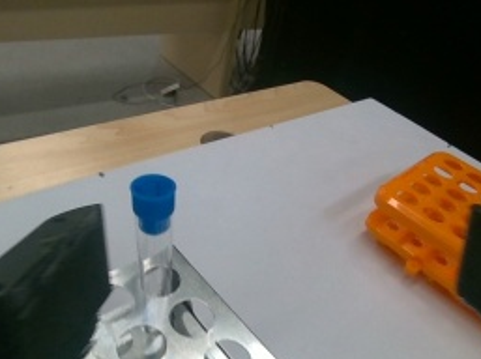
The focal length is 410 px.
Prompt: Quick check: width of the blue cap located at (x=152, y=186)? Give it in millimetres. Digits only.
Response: 14

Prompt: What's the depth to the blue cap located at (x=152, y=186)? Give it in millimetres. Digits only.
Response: 149

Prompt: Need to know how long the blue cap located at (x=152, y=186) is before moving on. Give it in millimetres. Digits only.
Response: 23

